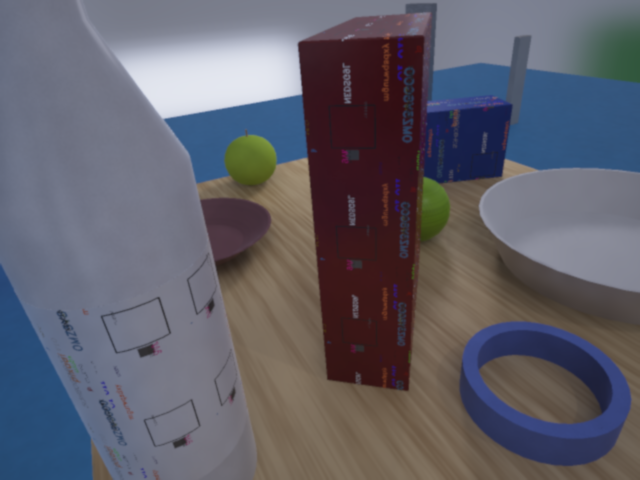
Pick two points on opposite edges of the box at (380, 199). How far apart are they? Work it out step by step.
Physical size ≈ 5.9 cm
Edges: (311, 196), (421, 201)
Apparent size = sqrt((421 - 311)^2 + (201 - 196)^2) = 110 px
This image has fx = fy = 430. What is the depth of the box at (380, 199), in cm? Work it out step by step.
Distance = focal length * physical size / apparent size = 430 * 5.9 / 110 = 23.1 cm
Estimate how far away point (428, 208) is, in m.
0.424
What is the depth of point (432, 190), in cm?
43.0
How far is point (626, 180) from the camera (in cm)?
47.3
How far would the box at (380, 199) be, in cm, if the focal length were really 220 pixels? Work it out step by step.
Distance = focal length * physical size / apparent size = 220 * 5.9 / 110 = 11.8 cm
